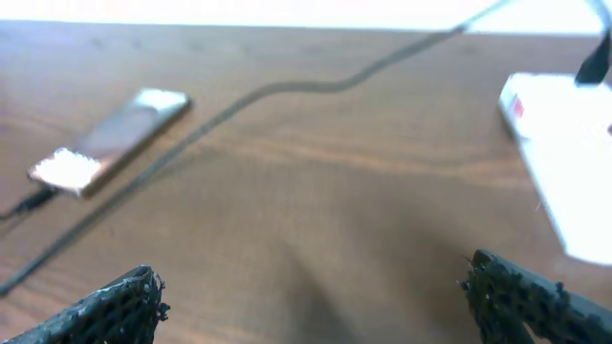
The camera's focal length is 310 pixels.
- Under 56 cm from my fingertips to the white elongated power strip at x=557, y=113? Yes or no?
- Yes.
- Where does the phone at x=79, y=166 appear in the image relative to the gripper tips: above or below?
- Above.
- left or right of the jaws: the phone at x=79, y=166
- Left.
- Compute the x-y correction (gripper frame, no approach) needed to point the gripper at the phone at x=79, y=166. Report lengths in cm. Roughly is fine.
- Left by 21 cm; down by 5 cm.
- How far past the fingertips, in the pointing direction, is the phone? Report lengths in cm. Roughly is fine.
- About 19 cm.
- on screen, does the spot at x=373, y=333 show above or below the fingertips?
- Below.
